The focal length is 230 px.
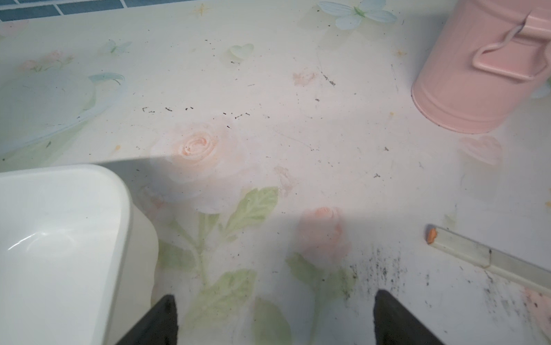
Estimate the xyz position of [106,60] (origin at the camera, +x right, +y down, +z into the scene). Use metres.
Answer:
(-0.250, -0.154, 0.333)

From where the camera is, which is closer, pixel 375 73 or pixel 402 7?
pixel 375 73

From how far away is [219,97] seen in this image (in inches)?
11.15

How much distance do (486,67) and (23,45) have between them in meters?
0.614

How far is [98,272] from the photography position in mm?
183

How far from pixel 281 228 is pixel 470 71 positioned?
200 millimetres

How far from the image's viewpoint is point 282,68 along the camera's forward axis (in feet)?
1.001

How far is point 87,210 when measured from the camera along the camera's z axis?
0.191m

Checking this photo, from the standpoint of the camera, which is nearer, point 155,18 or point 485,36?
point 485,36

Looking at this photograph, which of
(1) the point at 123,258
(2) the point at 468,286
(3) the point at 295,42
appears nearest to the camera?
(1) the point at 123,258

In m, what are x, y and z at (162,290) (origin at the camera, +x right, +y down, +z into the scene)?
(-0.088, 0.085, 0.180)

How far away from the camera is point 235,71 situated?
0.306 m

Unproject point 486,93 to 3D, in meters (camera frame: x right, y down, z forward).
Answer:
(0.180, -0.063, 0.204)

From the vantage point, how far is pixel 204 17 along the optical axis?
377 millimetres

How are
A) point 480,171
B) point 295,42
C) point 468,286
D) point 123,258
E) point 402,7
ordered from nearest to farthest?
point 123,258 → point 468,286 → point 480,171 → point 295,42 → point 402,7

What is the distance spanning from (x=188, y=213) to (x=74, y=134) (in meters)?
0.183

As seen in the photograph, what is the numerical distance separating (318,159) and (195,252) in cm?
13.8

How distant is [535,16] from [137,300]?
0.306 m

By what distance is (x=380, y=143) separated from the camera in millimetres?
240

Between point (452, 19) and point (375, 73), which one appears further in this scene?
point (375, 73)

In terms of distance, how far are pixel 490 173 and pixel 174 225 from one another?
291 millimetres

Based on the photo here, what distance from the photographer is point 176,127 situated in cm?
26.3

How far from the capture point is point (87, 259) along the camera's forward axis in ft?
0.618
